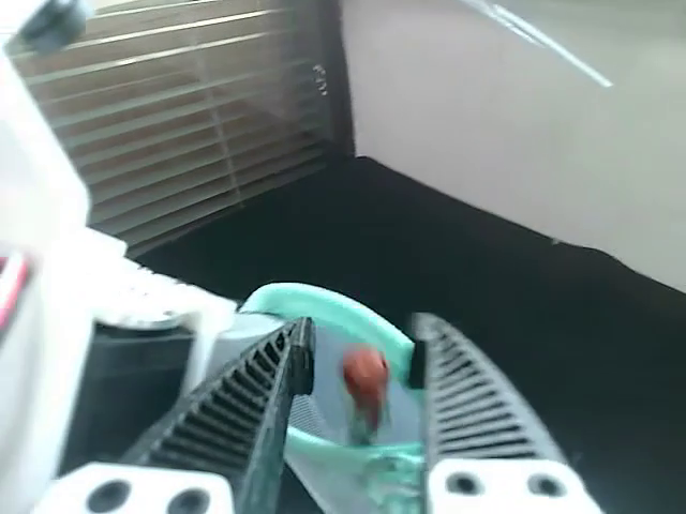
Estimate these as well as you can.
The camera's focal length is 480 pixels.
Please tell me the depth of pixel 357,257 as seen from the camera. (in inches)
22 inches
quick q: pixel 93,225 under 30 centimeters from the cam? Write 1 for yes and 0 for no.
0
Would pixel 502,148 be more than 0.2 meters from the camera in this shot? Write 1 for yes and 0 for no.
1
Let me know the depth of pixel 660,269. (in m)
0.44 meters
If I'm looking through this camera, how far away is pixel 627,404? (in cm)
36 centimeters
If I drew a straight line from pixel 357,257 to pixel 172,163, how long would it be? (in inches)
10 inches
